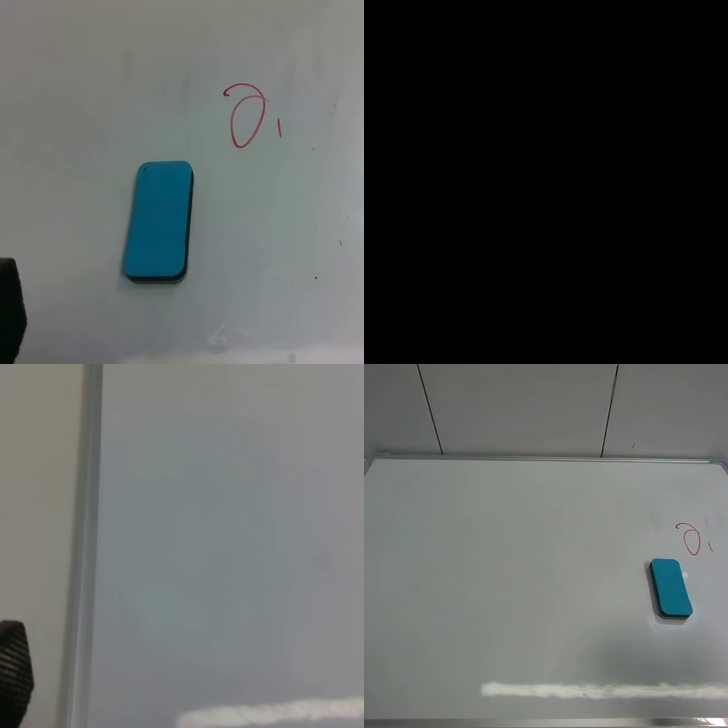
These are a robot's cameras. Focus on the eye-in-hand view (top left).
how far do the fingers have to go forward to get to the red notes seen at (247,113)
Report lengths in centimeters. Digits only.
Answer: 35.5
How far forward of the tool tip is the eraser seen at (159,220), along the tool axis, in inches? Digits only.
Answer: 10.0
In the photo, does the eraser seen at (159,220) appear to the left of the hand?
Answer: yes
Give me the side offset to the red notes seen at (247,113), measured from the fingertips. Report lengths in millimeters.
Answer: 42 to the right
